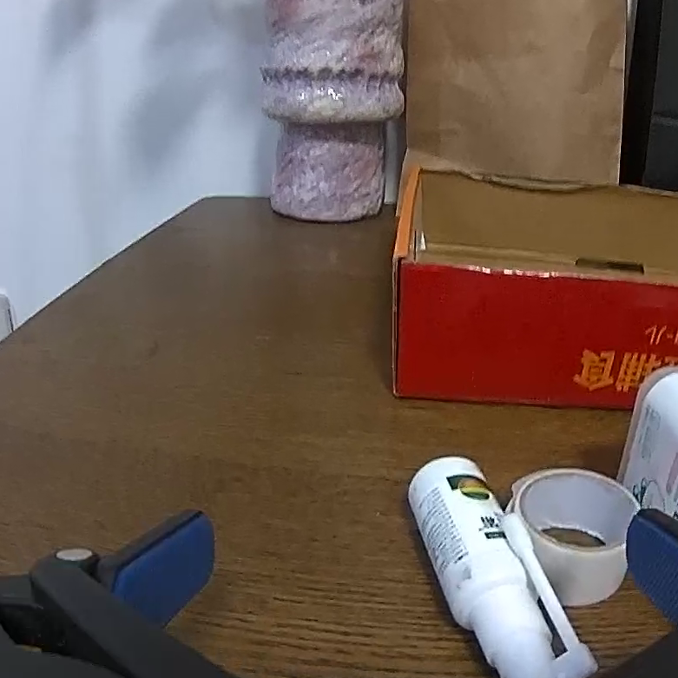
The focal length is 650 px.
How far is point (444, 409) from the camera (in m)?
0.309
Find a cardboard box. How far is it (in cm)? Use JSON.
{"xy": [529, 291], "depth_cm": 28.3}
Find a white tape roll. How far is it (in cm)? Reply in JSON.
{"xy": [587, 503], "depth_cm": 22.7}
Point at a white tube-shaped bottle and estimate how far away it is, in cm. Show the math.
Pixel: (457, 510)
Edge pixels: (444, 595), (522, 564)
Size in pixels = sqrt((522 - 444)**2 + (595 - 564)**2) = 84 px
Physical size ~ 2.5 cm
Distance from the camera = focal length * physical size / size in pixels = 650 * 2.5 / 84 = 19.3 cm
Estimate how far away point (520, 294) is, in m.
0.284
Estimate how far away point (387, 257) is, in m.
0.497
